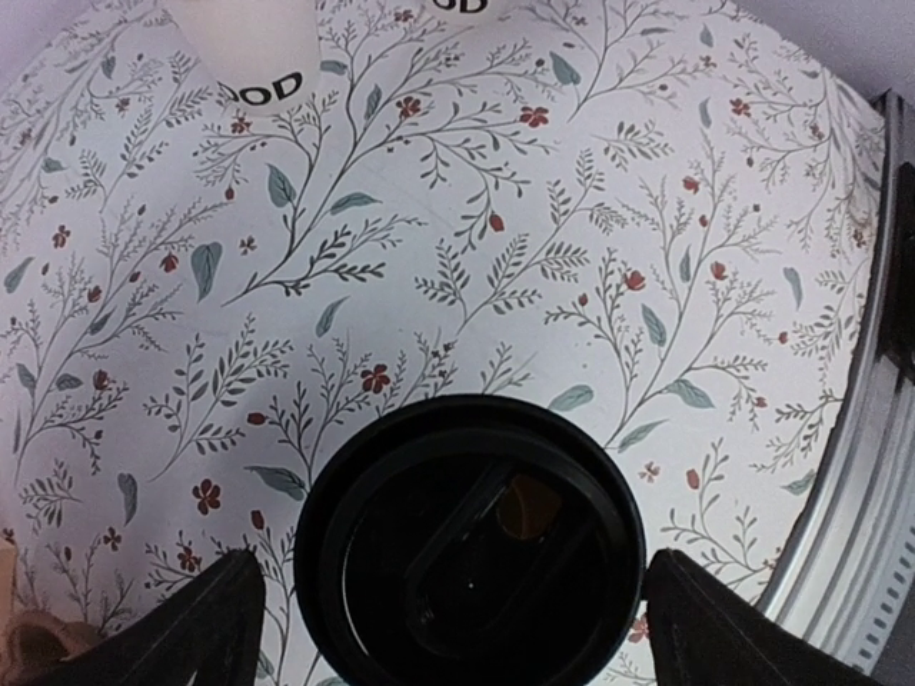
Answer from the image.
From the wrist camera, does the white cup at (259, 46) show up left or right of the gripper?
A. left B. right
A

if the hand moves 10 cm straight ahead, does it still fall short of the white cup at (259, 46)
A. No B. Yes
B

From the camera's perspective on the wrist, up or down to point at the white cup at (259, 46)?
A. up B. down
A

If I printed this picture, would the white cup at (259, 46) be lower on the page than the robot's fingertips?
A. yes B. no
B

